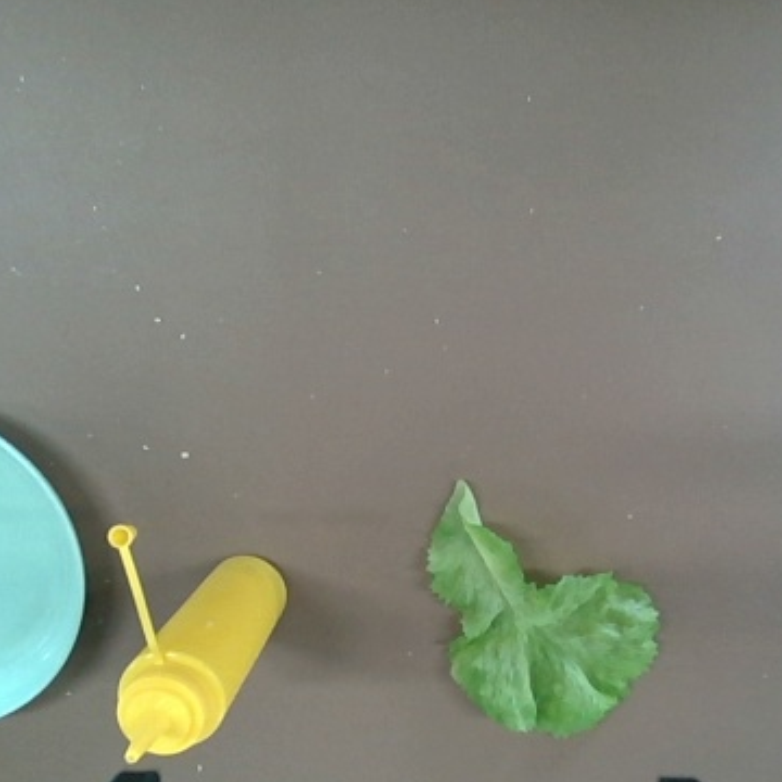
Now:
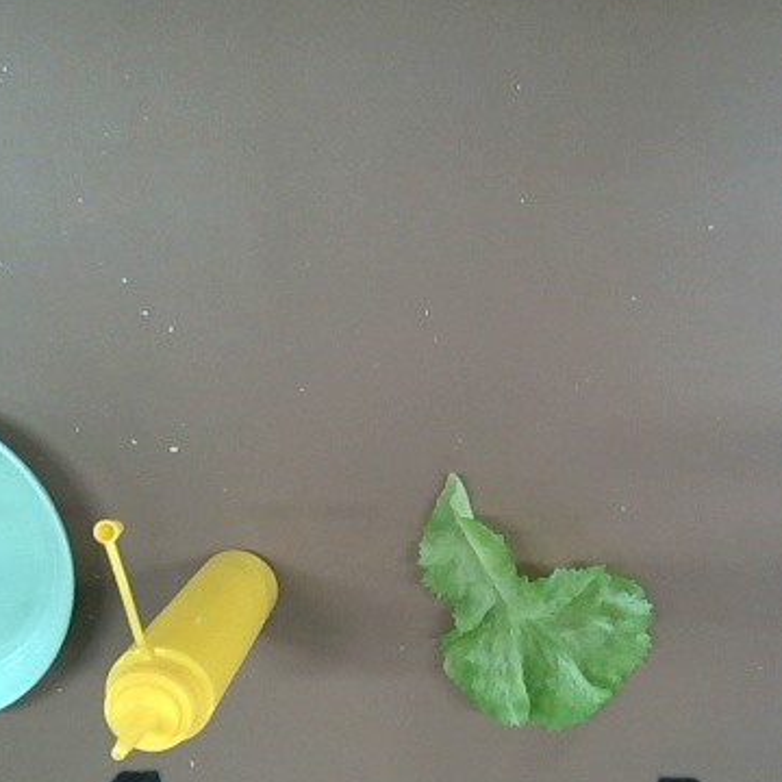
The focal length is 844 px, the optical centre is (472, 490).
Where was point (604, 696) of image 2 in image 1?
[611, 702]
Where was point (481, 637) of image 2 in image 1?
[488, 643]
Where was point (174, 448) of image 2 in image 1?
[186, 454]
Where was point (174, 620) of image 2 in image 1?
[186, 624]
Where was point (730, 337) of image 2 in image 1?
[737, 347]
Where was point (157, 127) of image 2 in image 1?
[171, 136]
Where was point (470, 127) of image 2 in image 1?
[481, 138]
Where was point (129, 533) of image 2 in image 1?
[141, 538]
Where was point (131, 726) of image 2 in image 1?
[144, 730]
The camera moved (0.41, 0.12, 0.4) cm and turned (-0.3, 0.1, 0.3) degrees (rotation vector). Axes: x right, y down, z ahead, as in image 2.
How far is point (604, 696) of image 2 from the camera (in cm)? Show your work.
In image 1: (611, 702)
Lens distortion: small
Without the rotation = (611, 702) rotated by (0.3, -0.1, -0.3) degrees = (610, 697)
Shift in x = 610 - 604 = 6 px, too small to triangulate
Depth: about 51.0 cm
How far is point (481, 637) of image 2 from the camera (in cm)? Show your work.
In image 1: (488, 643)
Lens distortion: small
Without the rotation = (488, 643) rotated by (0.3, -0.1, -0.3) degrees = (487, 638)
Shift in x = 487 - 481 = 6 px, too small to triangulate
Depth: about 49.6 cm
